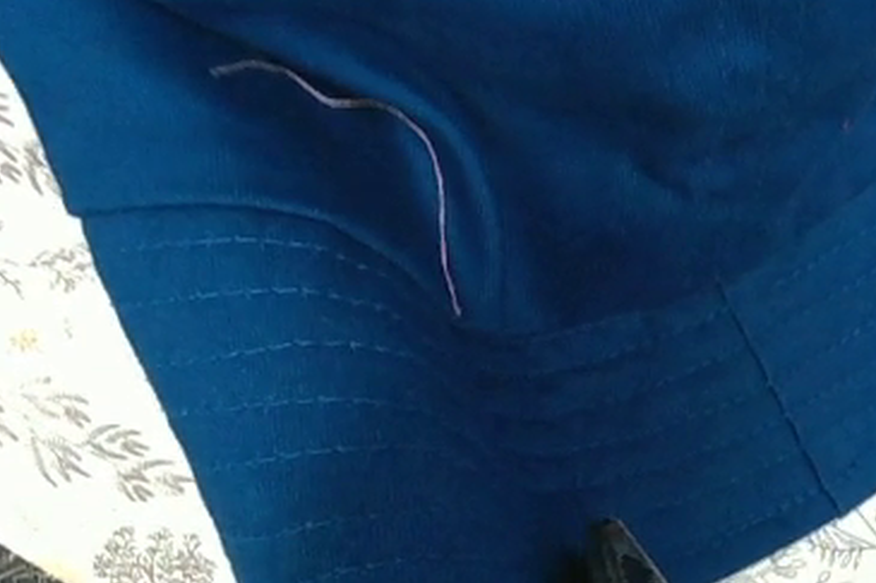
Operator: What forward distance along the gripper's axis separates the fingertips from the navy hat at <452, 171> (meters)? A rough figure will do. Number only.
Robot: 0.04
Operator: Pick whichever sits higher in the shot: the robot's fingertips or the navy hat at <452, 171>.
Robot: The navy hat at <452, 171>
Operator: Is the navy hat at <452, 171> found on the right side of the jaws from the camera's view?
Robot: No
